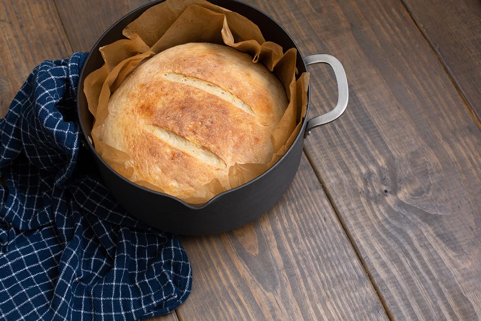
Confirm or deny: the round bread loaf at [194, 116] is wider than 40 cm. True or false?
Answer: false
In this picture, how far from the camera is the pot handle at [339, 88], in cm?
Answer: 84 cm
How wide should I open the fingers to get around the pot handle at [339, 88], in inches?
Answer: 3 in
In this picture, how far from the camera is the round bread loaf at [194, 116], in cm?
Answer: 85 cm
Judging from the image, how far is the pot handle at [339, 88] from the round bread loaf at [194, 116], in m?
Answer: 0.16 m
